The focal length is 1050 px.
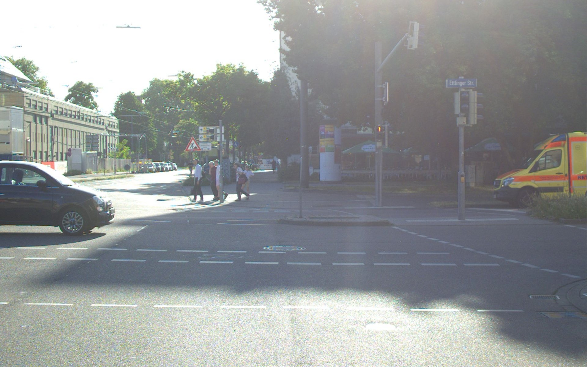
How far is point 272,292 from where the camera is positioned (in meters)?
12.9

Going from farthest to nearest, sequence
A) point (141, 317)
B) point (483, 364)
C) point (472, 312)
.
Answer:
point (472, 312) > point (141, 317) > point (483, 364)

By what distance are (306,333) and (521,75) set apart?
114ft

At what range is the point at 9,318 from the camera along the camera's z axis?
10.4 metres

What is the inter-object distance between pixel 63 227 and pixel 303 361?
13.6 m

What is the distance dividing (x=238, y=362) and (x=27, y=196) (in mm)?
13703

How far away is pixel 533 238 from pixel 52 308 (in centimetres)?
1231

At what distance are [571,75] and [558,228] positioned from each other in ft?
67.1

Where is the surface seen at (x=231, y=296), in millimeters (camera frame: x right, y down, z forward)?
(-710, 1372, 12437)

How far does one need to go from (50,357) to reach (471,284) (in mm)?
7064

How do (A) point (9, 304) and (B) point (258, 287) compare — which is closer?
(A) point (9, 304)

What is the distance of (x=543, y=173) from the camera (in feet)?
123

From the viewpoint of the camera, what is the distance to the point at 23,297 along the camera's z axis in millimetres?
12050

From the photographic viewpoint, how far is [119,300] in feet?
39.2

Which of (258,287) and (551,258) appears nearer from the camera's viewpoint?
(258,287)

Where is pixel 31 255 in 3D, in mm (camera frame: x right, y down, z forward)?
(-4234, 1228, 17039)

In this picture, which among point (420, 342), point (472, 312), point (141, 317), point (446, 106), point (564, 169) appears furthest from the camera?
point (446, 106)

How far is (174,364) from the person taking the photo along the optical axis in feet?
27.0

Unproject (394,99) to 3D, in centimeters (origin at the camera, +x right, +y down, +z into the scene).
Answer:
(397, -307, 4045)

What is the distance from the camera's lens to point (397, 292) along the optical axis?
1304 centimetres

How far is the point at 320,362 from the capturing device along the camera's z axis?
27.7ft

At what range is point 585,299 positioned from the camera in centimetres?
1242

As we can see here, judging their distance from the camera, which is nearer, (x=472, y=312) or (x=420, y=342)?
(x=420, y=342)
